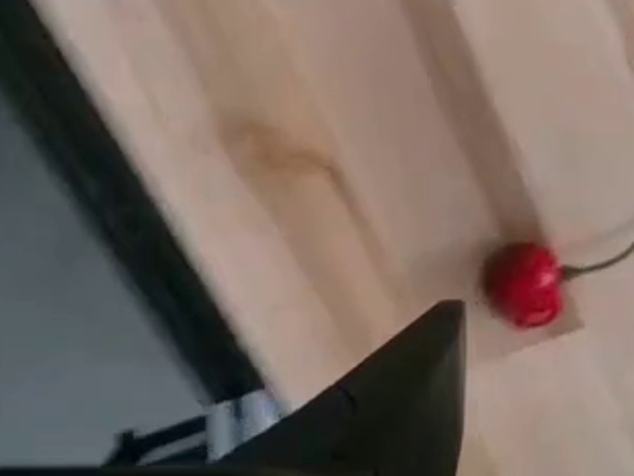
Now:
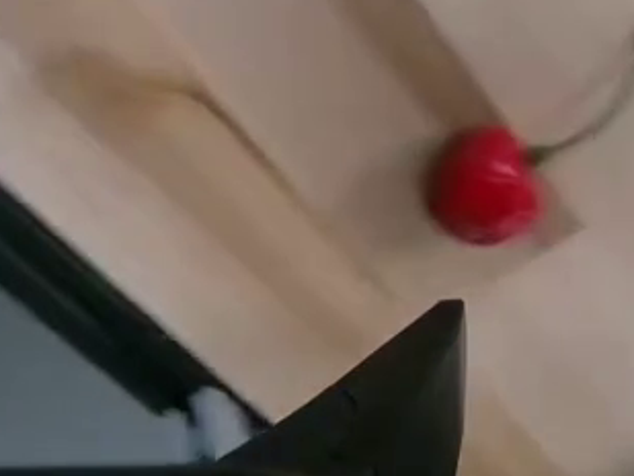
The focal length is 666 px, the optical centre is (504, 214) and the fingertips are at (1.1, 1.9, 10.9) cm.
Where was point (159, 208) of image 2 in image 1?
[274, 246]
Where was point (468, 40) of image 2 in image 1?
[535, 169]
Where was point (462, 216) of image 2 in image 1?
[510, 305]
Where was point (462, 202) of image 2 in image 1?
[508, 293]
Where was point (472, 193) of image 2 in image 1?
[517, 288]
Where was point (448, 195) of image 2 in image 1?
[497, 286]
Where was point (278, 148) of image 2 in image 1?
[380, 225]
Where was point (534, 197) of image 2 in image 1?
[561, 302]
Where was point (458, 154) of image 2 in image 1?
[511, 259]
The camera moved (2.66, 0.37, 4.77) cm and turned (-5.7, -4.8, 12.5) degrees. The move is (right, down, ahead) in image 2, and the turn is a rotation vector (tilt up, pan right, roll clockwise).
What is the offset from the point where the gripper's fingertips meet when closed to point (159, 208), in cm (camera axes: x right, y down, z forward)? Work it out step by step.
Same point in image 1: (274, 246)
Lens distortion: small
Without the rotation = (274, 246) rotated by (5.7, 4.8, -12.5) degrees = (340, 222)
Parallax in x = 340 - 159 = 181 px
Pixels from centre = 340 - 504 = -164 px
Depth = (focal length · move right - pixels from centre · move ahead) / parallax = (666 · 2.66 - (-164) · 4.77) / 181 = (1771.56 - (-782.28)) / 181 = 2553.84 / 181 = 14.1 cm
Right of the camera = (x - centre x) · depth / focal length = (159 - 504) · 14.1 / 666 = -7.3 cm
Down from the camera = (y - centre y) · depth / focal length = (208 - 214) · 14.1 / 666 = -0.1 cm
From the fingertips = (right, down, depth) - fingertips = (-7.3, -0.1, 14.1) - (1.1, 1.9, 10.9) = (-8.4, -2.0, 3.2) cm
Would the fingertips close on that exact spot? no
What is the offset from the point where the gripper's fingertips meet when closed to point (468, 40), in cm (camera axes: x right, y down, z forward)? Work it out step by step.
Same point in image 1: (535, 169)
Lens distortion: small
Without the rotation = (535, 169) rotated by (5.7, 4.8, -12.5) degrees = (574, 90)
Parallax in x = 574 - 468 = 106 px
Pixels from centre = 574 - 504 = 70 px
Depth = (focal length · move right - pixels from centre · move ahead) / parallax = (666 · 2.66 - 70 · 4.77) / 106 = (1771.56 - 333.9) / 106 = 1437.66 / 106 = 13.6 cm
Right of the camera = (x - centre x) · depth / focal length = (468 - 504) · 13.6 / 666 = -0.7 cm
Down from the camera = (y - centre y) · depth / focal length = (40 - 214) · 13.6 / 666 = -3.6 cm
From the fingertips = (right, down, depth) - fingertips = (-0.7, -3.6, 13.6) - (1.1, 1.9, 10.9) = (-1.8, -5.5, 2.7) cm
Would the fingertips close on that exact spot? no
